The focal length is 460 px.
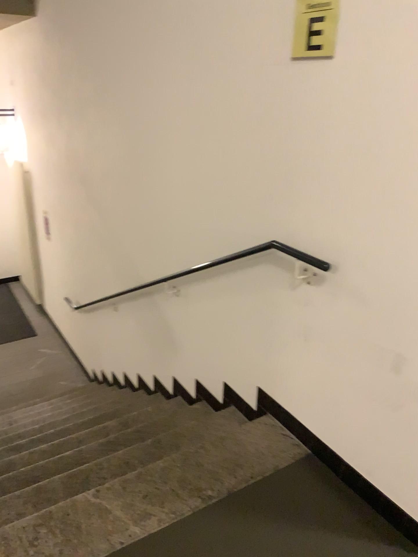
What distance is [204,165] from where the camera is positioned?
7.93 feet

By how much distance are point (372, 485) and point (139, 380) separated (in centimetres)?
229

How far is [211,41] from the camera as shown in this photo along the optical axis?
7.04 feet

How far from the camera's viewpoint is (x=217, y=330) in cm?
258

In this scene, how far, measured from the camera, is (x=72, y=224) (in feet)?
13.8

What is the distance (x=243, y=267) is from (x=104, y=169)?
75.1 inches

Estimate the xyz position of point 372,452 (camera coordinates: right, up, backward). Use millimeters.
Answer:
(614, -675, -1733)

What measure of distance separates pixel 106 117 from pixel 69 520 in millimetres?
2779

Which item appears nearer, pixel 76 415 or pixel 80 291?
pixel 76 415

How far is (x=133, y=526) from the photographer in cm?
165

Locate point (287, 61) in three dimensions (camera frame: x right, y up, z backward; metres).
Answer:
(0.30, 0.81, -1.77)

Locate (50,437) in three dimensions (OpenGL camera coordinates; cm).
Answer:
(-98, -102, -287)

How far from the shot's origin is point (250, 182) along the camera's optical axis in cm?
211

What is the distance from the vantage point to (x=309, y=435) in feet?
6.72

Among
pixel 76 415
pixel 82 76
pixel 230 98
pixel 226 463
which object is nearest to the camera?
pixel 226 463

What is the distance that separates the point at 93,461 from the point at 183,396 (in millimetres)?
926

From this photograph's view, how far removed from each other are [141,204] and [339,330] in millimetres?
1824

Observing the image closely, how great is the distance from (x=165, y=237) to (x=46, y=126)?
2359mm

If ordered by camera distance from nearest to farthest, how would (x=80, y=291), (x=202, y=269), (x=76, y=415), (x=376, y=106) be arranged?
(x=376, y=106)
(x=202, y=269)
(x=76, y=415)
(x=80, y=291)

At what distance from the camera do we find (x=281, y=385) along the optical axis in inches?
85.5

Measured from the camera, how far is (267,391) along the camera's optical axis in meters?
2.26

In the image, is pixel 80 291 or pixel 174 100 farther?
pixel 80 291

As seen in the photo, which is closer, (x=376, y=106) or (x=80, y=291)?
(x=376, y=106)
